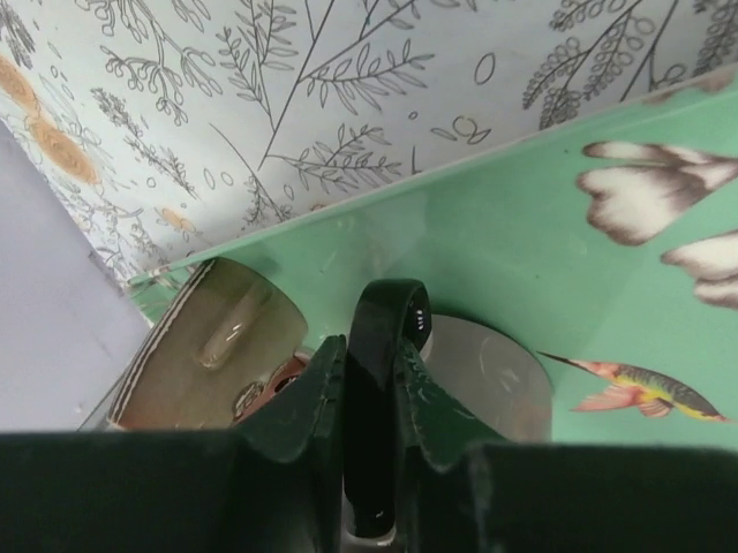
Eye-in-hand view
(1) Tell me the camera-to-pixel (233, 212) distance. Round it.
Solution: 21 cm, roughly.
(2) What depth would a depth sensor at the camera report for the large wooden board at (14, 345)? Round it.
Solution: This image doesn't seem to have a large wooden board in it.
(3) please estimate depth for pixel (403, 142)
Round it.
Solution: It's roughly 14 cm from the lens.
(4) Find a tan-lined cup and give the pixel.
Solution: (213, 347)
